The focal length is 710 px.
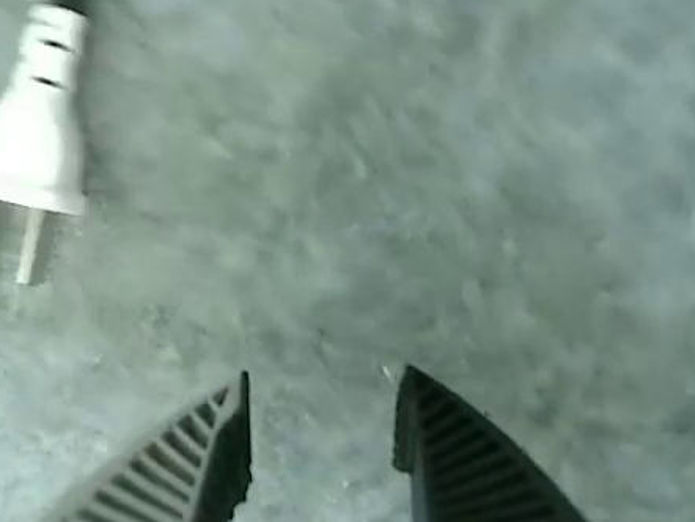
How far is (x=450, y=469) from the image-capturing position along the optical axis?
9.7 cm

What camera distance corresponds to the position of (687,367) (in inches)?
5.15

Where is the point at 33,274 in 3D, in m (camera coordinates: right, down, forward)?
(-0.065, 0.003, 0.146)

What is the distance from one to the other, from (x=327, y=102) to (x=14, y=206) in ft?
0.226

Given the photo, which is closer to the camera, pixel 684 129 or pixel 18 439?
pixel 684 129

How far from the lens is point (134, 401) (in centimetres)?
14.6

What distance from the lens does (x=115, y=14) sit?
0.143 meters

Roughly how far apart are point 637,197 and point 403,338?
50 millimetres

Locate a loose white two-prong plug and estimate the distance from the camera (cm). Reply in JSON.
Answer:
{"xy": [22, 161], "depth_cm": 13.3}

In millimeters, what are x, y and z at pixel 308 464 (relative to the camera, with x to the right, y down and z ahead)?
(-8, 41, 142)

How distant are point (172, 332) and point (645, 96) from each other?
100 mm

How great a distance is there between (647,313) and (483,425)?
4.5 cm

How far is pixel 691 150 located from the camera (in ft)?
0.422

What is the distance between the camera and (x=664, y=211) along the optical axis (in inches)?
5.11

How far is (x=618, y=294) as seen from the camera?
0.432 feet

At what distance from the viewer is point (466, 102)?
134mm
